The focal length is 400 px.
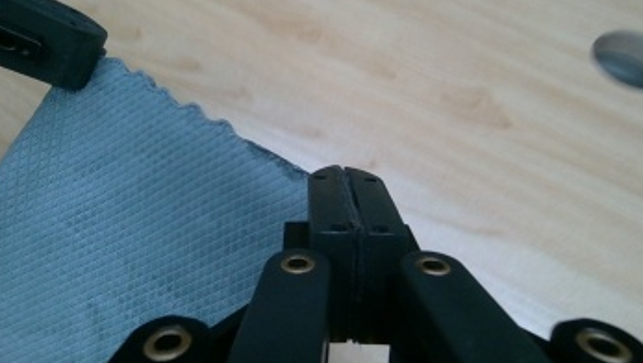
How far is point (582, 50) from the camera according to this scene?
247 mm

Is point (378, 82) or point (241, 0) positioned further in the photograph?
point (241, 0)

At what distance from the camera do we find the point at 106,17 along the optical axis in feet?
0.834

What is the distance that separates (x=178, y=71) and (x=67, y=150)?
0.383 ft

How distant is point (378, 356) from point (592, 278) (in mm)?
100

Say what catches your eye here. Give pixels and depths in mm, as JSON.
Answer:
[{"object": "cloth", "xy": [100, 236], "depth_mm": 127}]

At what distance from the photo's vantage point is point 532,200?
0.195m

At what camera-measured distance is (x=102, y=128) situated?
0.126m

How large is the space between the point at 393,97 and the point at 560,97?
93mm

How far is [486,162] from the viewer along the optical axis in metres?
0.205

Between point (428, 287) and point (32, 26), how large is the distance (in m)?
0.143

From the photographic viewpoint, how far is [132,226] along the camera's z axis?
0.409ft

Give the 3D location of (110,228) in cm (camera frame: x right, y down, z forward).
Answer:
(-6.8, 1.5, 12.6)

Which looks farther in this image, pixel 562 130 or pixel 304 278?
pixel 562 130

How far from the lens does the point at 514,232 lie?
18.6 centimetres

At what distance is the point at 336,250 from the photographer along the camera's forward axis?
76 mm

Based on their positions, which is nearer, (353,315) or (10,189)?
(353,315)

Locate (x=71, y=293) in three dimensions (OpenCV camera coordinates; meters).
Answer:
(-0.085, 0.038, 0.132)
